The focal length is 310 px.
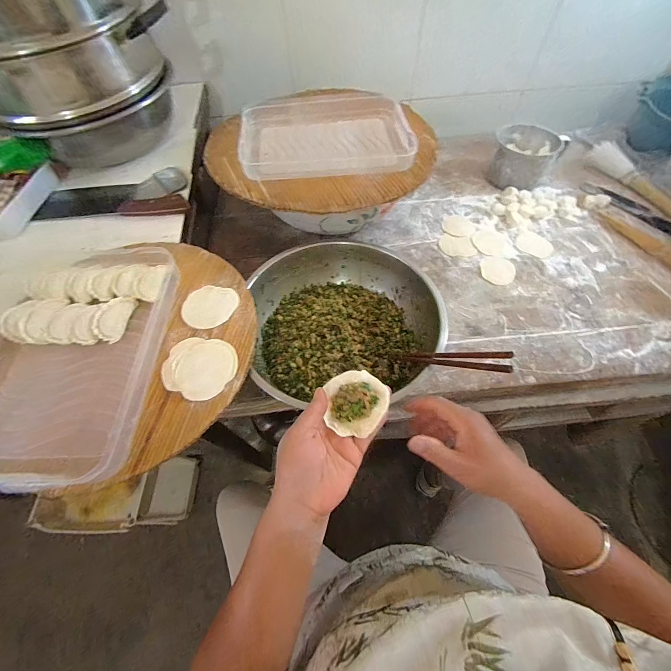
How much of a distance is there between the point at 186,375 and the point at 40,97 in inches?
22.27

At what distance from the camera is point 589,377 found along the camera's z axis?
51.2cm

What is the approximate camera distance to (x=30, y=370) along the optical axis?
390 mm

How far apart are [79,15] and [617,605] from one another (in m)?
1.036

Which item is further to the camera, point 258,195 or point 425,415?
point 258,195

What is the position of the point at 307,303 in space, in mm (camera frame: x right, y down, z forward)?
(-49, -55, 540)

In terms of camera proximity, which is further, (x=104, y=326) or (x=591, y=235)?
(x=591, y=235)

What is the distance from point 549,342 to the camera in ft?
1.785

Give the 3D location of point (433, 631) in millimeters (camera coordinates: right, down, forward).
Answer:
(74, 225, 235)

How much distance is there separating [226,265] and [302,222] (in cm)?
20.9

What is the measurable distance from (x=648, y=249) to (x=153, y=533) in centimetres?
155.6

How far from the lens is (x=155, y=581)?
0.995 metres

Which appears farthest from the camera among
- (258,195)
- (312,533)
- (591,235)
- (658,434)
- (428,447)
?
(658,434)

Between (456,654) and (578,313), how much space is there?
572 mm

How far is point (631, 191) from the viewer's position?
0.736 meters

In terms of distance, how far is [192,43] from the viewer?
731 millimetres

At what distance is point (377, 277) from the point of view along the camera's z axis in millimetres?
571

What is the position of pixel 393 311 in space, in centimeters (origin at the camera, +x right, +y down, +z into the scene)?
(10.4, -4.4, 55.6)

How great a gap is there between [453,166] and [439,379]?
61.2cm

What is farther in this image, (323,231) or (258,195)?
(323,231)

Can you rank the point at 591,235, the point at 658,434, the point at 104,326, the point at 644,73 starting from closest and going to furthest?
the point at 104,326 < the point at 591,235 < the point at 644,73 < the point at 658,434

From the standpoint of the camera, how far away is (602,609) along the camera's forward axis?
0.290 meters

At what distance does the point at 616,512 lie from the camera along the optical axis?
1018 mm
